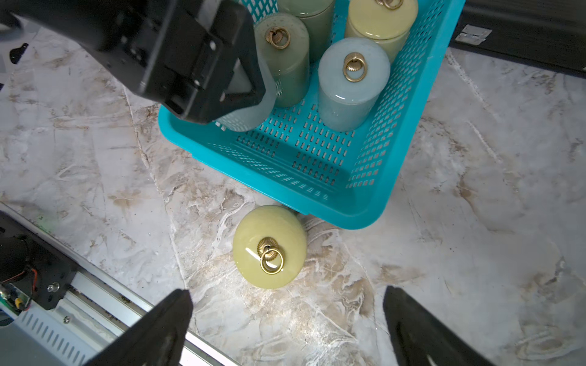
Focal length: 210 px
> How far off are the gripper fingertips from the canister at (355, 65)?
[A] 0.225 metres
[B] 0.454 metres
[A] 0.225 metres
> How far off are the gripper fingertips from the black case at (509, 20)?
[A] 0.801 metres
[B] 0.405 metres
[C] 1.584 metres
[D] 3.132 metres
[B] 0.405 metres
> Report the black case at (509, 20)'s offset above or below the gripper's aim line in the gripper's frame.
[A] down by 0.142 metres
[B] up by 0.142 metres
[B] up by 0.142 metres
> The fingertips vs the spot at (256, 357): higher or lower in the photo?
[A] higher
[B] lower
[A] higher
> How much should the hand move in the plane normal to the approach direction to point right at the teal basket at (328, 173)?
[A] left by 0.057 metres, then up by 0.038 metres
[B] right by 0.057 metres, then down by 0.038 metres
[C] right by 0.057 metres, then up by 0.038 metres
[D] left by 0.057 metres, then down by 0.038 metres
[B] right by 0.057 metres, then down by 0.038 metres
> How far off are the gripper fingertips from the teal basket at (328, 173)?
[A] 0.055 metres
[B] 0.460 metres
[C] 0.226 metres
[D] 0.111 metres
[C] 0.226 metres
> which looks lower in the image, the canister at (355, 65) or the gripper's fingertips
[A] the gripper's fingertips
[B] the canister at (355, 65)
[A] the gripper's fingertips
